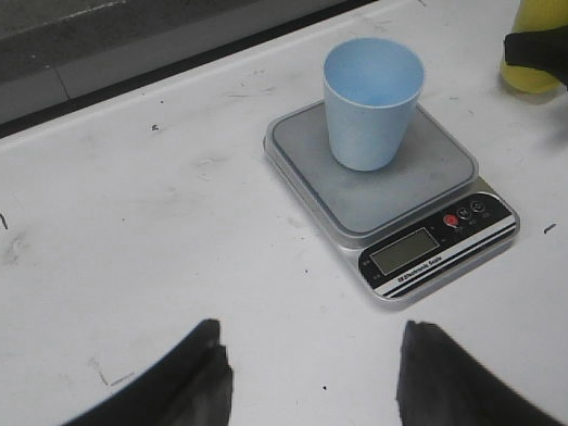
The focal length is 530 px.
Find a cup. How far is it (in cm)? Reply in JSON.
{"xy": [371, 75], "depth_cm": 42.3}
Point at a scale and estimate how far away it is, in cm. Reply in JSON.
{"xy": [413, 223], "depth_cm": 43.0}
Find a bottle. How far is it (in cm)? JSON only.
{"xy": [529, 80], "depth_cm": 51.9}
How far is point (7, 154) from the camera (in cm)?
48.8
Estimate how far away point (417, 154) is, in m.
0.456
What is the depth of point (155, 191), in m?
0.471
